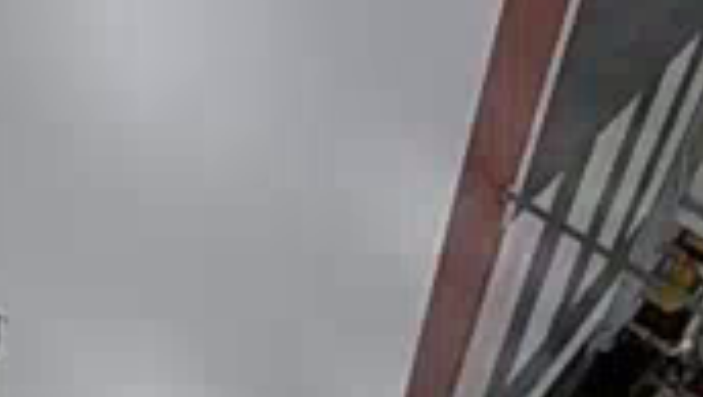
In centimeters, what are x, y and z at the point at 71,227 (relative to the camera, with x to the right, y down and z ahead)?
(-10.9, 1.1, 34.8)

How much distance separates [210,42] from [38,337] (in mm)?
139

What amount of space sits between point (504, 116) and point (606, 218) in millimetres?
2542

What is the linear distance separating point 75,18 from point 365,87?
8.55 inches

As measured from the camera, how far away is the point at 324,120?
466 mm

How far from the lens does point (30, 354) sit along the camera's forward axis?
372 millimetres

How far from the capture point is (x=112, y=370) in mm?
430

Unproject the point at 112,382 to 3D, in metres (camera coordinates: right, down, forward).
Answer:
(-0.114, 0.087, 0.436)

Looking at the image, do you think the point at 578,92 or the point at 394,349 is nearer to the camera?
the point at 394,349

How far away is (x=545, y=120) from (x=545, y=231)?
3.340ft

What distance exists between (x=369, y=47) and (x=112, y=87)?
174 millimetres

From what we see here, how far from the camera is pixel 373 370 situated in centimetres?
77.0

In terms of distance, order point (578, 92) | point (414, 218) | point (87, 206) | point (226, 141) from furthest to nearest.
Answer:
point (578, 92) → point (414, 218) → point (226, 141) → point (87, 206)

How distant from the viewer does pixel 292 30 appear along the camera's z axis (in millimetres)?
396

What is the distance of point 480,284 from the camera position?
4138mm

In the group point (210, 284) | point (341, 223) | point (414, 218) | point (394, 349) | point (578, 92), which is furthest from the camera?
point (578, 92)

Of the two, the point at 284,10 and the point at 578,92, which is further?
the point at 578,92

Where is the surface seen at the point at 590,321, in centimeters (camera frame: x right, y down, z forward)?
(178.4, 89.9, 677.3)

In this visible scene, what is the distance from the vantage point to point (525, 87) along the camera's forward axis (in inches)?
129.86

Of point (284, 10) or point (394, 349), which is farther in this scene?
point (394, 349)

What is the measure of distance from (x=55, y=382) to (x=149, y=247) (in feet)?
0.23

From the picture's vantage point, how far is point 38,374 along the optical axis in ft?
1.26

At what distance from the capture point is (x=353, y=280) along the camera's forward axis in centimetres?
62.0
